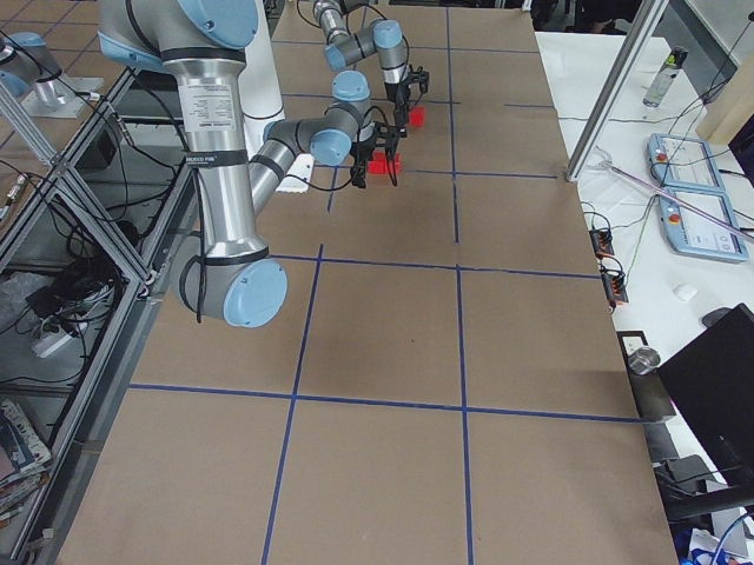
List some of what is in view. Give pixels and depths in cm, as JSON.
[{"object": "plastic bottle", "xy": [674, 62], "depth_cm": 172.0}, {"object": "metal cup", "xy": [641, 359], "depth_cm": 108.5}, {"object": "stack of books", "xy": [25, 459], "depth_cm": 153.3}, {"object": "white power strip", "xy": [52, 343], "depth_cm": 187.7}, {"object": "aluminium frame post", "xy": [645, 26], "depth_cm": 103.1}, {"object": "black laptop", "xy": [709, 378], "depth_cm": 85.8}]
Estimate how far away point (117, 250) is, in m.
1.924
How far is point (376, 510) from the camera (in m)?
0.889
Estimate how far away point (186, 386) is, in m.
1.038
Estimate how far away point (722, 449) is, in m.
0.879
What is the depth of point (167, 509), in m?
0.888
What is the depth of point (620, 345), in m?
1.109
